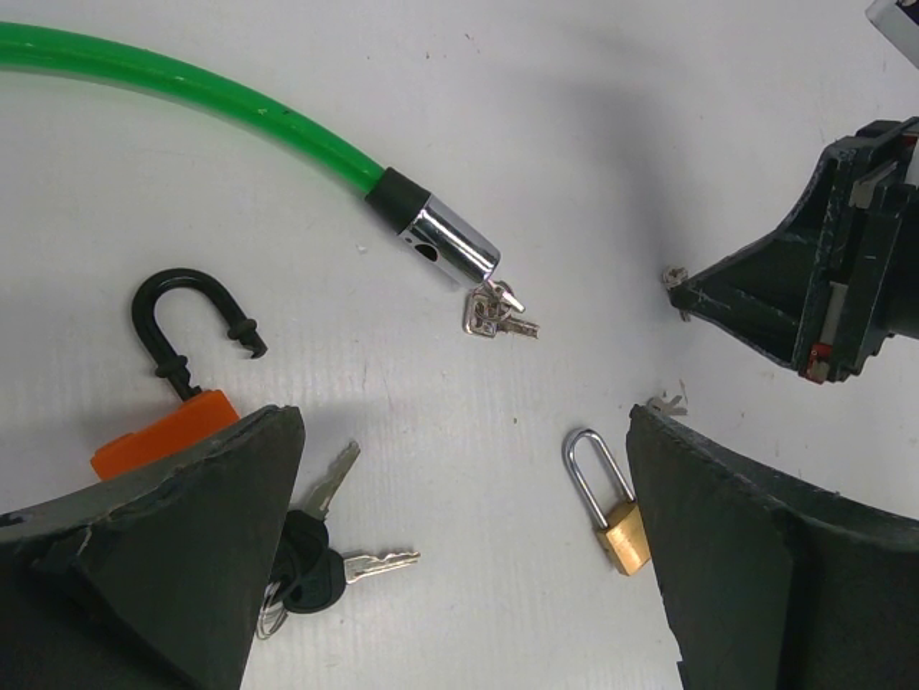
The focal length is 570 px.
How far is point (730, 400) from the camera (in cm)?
34.1
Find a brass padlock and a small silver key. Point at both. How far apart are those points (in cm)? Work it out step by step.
Brass padlock: at (621, 528), depth ≈ 27.1 cm
Small silver key: at (362, 567), depth ≈ 21.3 cm
Offset in the image plane ≈ 11.5 cm
Depth offset = 27.1 − 21.3 = 5.8 cm
Straight-line distance = √(offset in the image plane² + depth offset²) = √(11.5² + 5.8²) = 12.9 cm
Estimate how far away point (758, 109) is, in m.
0.385
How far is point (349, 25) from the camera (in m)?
0.232
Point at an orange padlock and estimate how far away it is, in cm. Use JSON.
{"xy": [206, 413], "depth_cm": 17.6}
